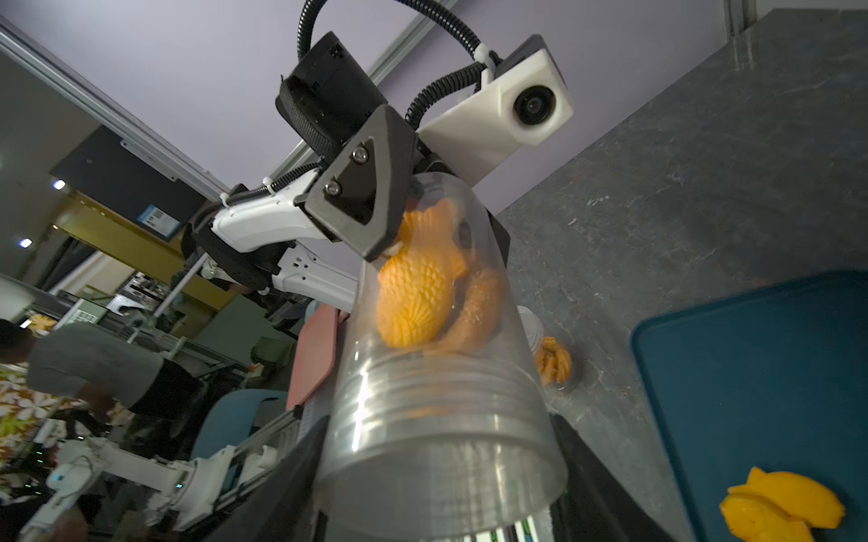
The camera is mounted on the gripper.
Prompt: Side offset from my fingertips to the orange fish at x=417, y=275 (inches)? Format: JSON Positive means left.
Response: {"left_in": 0.3}

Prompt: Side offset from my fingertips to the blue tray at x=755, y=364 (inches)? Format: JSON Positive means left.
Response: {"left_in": -12.5}

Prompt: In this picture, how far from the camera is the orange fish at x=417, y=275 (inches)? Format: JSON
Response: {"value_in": 4.0}

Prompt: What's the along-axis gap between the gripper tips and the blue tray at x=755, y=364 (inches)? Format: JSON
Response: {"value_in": 6.7}

